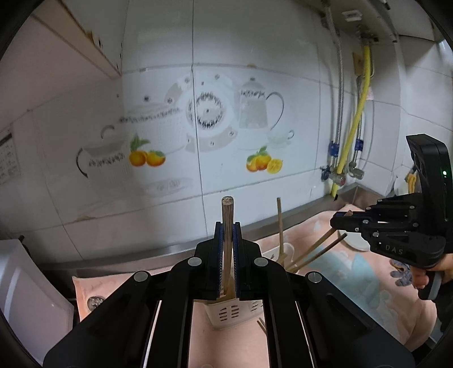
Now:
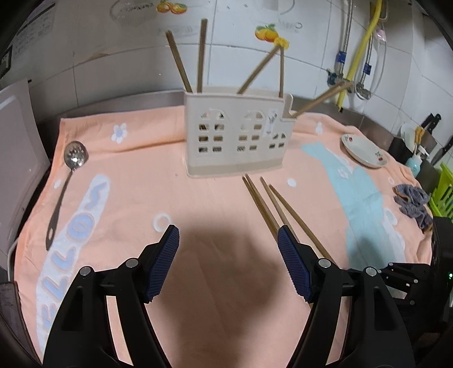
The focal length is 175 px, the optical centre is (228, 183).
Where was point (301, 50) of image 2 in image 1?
[295, 162]
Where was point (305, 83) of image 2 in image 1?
[301, 192]
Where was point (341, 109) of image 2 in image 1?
[336, 196]
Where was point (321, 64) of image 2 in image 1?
[314, 165]
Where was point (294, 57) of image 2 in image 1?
[287, 173]
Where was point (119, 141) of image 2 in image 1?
hidden
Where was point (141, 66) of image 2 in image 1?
[135, 228]
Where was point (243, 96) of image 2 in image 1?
hidden
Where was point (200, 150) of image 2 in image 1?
[221, 320]
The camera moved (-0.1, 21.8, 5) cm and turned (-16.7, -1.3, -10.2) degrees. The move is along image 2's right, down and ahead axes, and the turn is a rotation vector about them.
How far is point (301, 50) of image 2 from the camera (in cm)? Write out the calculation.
In image 1: (295, 162)
Lens distortion: too large to triangulate
Estimated depth ≈ 33.9 cm
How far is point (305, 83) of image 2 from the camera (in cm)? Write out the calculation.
In image 1: (301, 192)
Lens distortion: too large to triangulate
Estimated depth ≈ 41.4 cm
